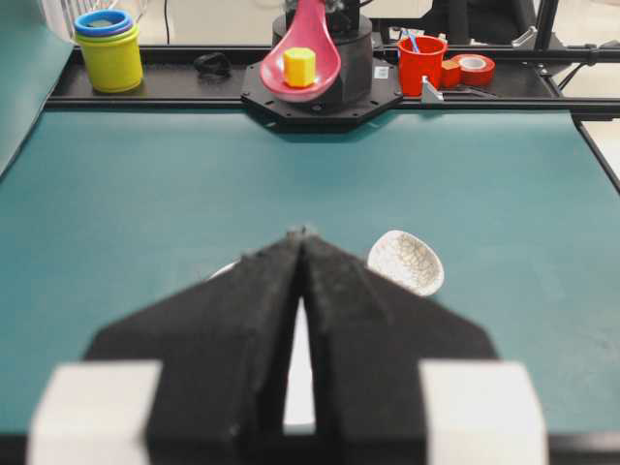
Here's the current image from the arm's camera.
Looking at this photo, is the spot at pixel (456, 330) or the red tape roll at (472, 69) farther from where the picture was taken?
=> The red tape roll at (472, 69).
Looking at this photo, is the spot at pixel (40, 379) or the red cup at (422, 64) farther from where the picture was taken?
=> The red cup at (422, 64).
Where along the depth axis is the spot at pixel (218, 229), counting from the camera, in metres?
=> About 0.578 m.
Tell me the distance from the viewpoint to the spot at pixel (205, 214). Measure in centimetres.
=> About 59.4 cm.
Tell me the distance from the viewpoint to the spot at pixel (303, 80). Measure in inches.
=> About 27.1 in.
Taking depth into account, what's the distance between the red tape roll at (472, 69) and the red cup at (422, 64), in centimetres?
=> About 8.5 cm.
